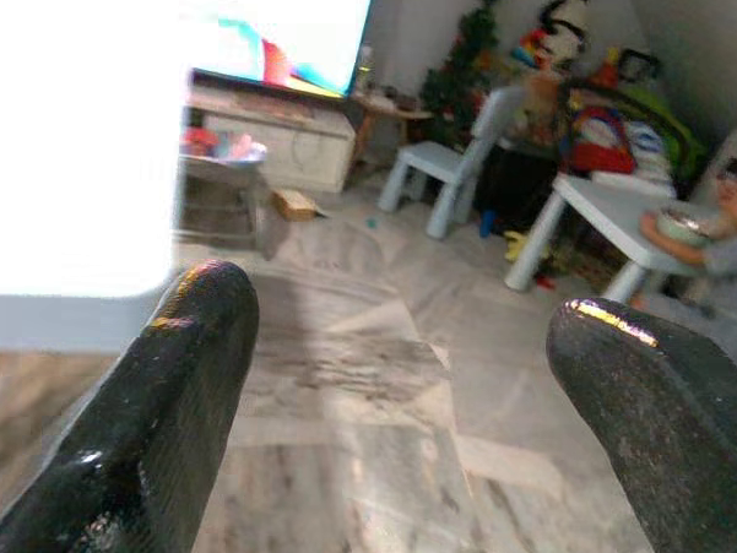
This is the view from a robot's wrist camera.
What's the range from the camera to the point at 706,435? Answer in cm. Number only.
6.2
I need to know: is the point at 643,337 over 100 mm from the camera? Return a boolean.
false
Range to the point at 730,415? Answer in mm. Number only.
61
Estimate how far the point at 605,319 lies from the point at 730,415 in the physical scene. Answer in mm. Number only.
27
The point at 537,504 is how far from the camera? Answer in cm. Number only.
109.5
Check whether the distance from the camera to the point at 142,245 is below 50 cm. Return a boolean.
true
